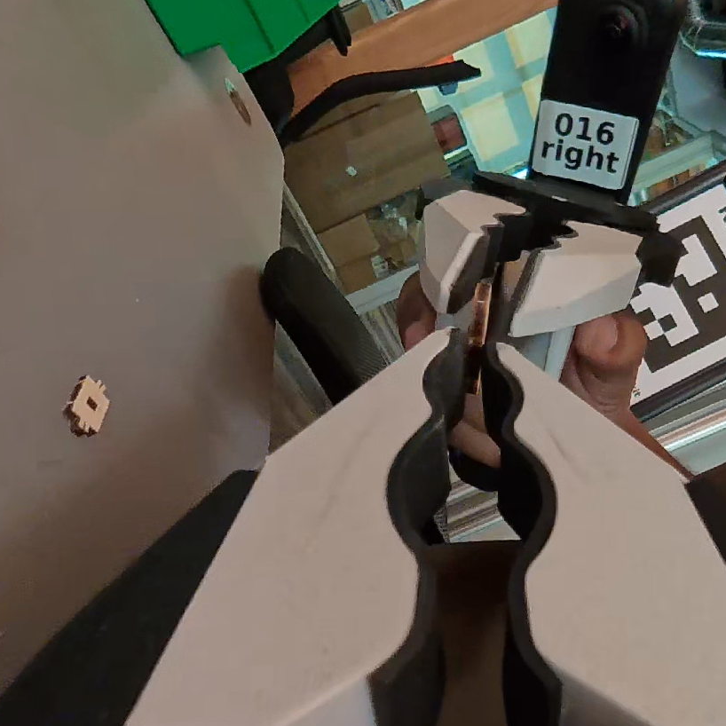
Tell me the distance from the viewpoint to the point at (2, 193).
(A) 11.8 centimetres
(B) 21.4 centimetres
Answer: (B)
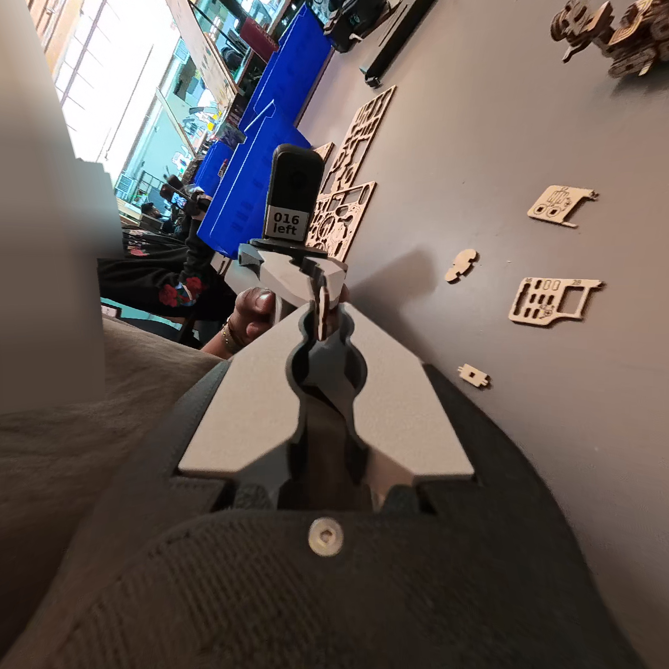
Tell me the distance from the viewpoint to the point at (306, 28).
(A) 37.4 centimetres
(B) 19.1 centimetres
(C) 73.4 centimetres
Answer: (C)
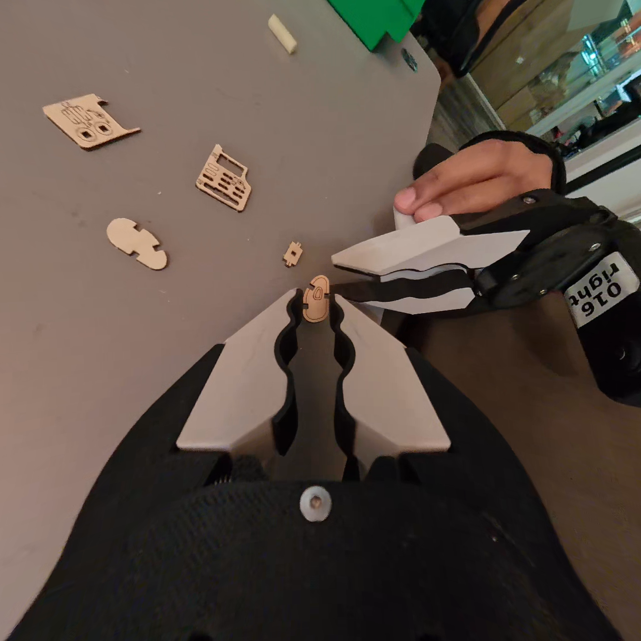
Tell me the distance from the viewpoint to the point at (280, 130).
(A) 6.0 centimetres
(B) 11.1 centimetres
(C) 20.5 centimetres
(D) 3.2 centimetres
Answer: (C)
